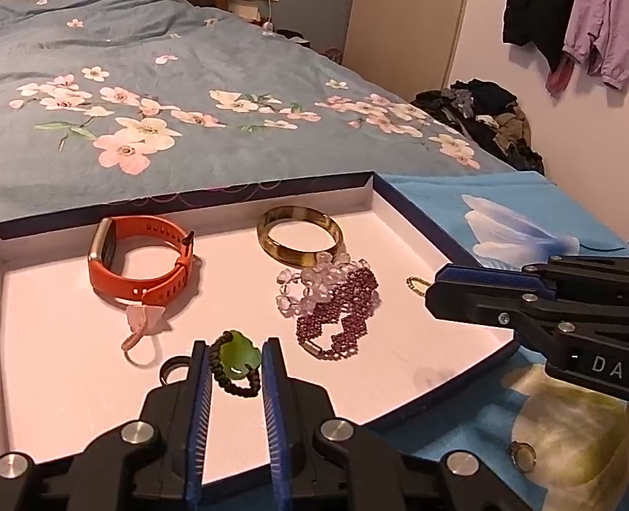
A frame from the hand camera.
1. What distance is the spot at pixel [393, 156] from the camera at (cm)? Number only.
67
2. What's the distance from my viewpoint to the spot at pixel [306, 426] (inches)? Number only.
3
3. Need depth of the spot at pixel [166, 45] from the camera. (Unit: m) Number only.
1.05
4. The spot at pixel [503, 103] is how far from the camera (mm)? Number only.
1538
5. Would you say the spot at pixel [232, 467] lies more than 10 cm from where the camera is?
yes
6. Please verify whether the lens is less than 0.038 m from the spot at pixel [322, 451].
no
